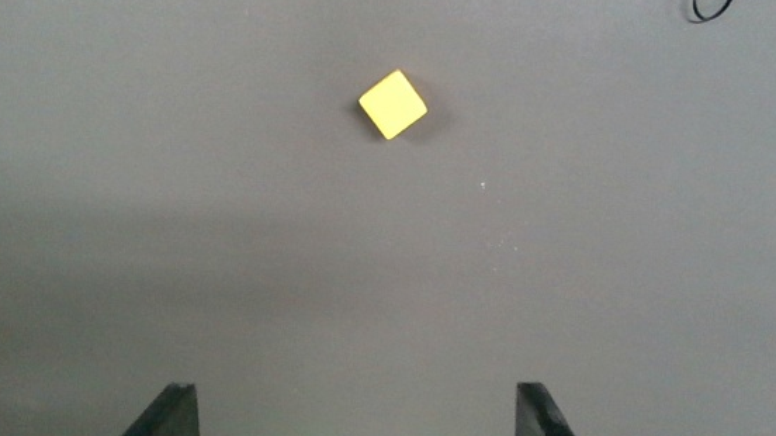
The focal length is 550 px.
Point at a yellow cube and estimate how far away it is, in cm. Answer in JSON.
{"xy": [392, 103], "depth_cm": 53.8}
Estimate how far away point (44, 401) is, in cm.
69.9
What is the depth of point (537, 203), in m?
0.611
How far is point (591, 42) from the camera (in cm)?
56.3
